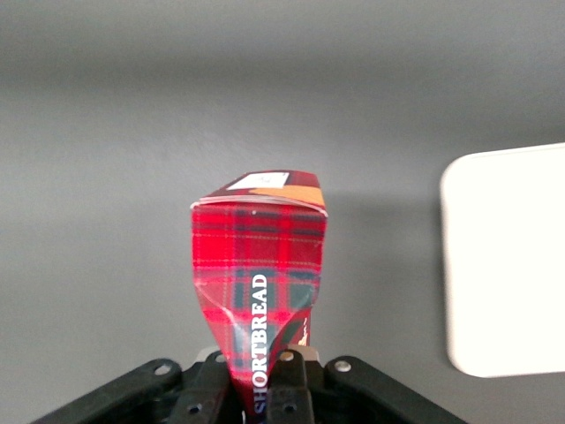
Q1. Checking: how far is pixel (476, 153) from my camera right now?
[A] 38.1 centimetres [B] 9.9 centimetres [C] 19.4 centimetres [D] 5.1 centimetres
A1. [A] 38.1 centimetres

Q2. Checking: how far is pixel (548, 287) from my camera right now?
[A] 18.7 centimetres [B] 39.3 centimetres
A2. [B] 39.3 centimetres

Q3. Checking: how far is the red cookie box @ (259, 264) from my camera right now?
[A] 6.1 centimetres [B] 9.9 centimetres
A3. [B] 9.9 centimetres

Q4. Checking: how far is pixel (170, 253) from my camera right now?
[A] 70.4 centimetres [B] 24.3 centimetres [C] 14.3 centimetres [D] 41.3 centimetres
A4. [D] 41.3 centimetres

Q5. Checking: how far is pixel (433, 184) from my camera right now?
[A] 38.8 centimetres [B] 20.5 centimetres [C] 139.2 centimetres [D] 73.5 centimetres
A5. [A] 38.8 centimetres

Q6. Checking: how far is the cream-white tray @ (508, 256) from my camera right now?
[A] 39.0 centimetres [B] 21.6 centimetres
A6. [A] 39.0 centimetres

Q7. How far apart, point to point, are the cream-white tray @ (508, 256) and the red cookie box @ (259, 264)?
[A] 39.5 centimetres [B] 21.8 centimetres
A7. [A] 39.5 centimetres

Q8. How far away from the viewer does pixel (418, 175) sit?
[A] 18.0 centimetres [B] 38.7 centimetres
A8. [B] 38.7 centimetres

